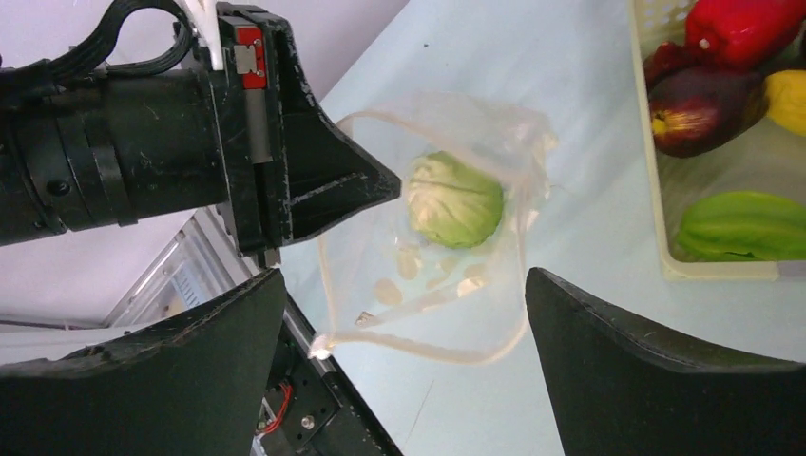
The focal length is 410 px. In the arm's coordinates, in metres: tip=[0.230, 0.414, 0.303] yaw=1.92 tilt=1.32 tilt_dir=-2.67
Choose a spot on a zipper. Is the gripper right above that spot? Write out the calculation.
Zipper: pixel (447, 355)
Going straight down, the gripper lands at: (538, 356)
Offset right in the image ≈ -0.089 m
Offset up in the image ≈ 0.005 m
Image right, in the arm's axes = (cos(yaw), sin(yaw)) = (cos(1.92), sin(1.92)) = (-0.342, 0.940)
Image up, in the arm's axes = (-sin(yaw), cos(yaw)) = (-0.940, -0.342)
Move = offset right × image right + offset up × image up = -0.089 × (-0.342, 0.940) + 0.005 × (-0.940, -0.342) = (0.026, -0.085) m
Goal = tip + move = (0.230, 0.414) + (0.026, -0.085) = (0.256, 0.329) m
Length of the move = √(0.026² + (-0.085)²) = 0.089 m
Lined up (within 0.02 m)? 0.089 ≥ 0.02, so no
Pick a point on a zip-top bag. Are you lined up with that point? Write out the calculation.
Zip-top bag: pixel (432, 285)
Going straight down, the gripper lands at: (538, 356)
Offset right in the image ≈ -0.103 m
Offset up in the image ≈ 0.080 m
Image right, in the arm's axes = (cos(yaw), sin(yaw)) = (cos(1.92), sin(1.92)) = (-0.342, 0.940)
Image up, in the arm's axes = (-sin(yaw), cos(yaw)) = (-0.940, -0.342)
Move = offset right × image right + offset up × image up = -0.103 × (-0.342, 0.940) + 0.080 × (-0.940, -0.342) = (-0.040, -0.124) m
Goal = tip + move = (0.230, 0.414) + (-0.040, -0.124) = (0.190, 0.290) m
Length of the move = √((-0.040)² + (-0.124)²) = 0.130 m
Lined up (within 0.02 m)? 0.130 ≥ 0.02, so no
